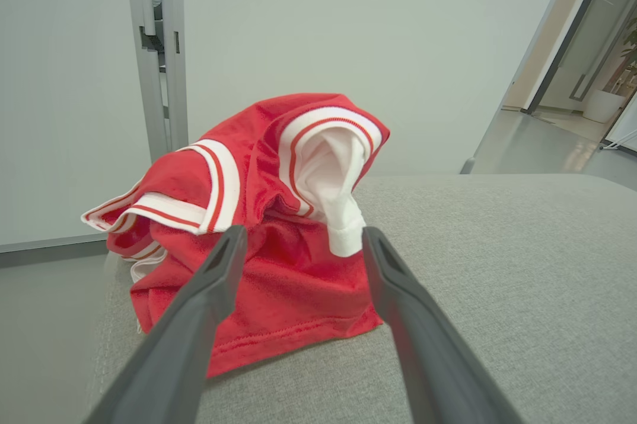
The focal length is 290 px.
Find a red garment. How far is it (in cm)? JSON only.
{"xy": [266, 177], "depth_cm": 18.1}
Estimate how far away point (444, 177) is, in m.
0.478
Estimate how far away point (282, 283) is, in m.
0.179
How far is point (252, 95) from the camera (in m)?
0.618
